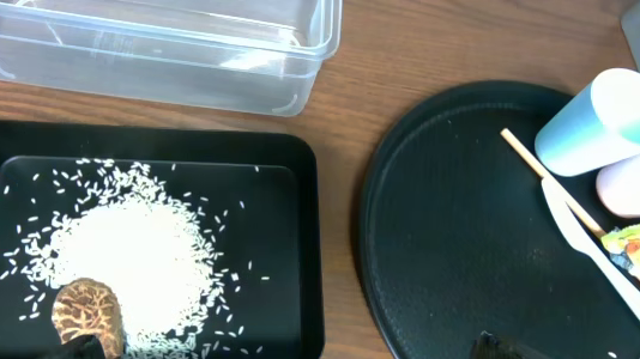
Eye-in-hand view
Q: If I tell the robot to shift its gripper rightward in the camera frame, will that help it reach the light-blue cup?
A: yes
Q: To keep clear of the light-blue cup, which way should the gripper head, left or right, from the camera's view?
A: left
